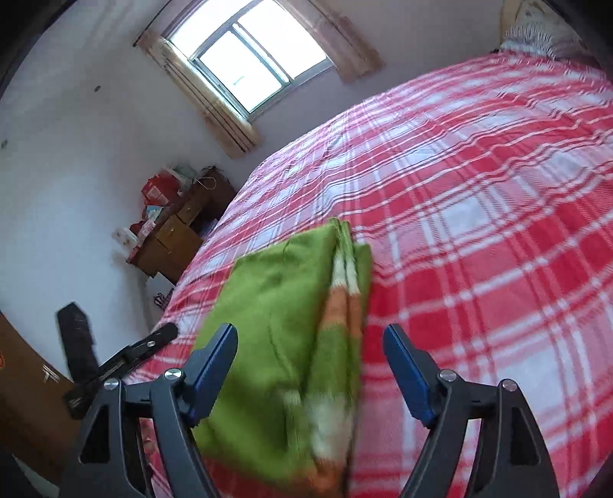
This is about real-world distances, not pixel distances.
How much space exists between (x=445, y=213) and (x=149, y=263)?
2.031 m

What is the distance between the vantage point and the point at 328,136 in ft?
2.406

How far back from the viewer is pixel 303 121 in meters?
1.806

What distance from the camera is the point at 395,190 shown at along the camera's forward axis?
11.56 inches

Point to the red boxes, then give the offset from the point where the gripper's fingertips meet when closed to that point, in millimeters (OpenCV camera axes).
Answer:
[155,189], offset (-1468, -737, 1696)

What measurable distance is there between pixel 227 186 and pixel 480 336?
245.1cm

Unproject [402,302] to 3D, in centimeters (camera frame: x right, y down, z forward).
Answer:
(7.7, 3.3, 18.3)

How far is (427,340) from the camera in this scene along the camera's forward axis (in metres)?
0.148

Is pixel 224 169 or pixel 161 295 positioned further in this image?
pixel 224 169

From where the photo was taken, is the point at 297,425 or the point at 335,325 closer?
the point at 297,425

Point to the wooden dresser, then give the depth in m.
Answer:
[180,233], 1.618 m

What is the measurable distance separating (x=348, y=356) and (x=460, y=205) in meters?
0.187

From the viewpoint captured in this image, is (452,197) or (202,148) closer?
(452,197)

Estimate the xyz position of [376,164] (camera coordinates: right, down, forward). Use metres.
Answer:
(0.119, -0.176, 0.380)

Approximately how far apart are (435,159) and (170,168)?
8.168 ft

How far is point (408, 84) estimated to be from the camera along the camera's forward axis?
2.501ft

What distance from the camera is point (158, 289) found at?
5.548 feet

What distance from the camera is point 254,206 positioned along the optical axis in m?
0.655

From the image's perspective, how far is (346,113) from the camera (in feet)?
3.060
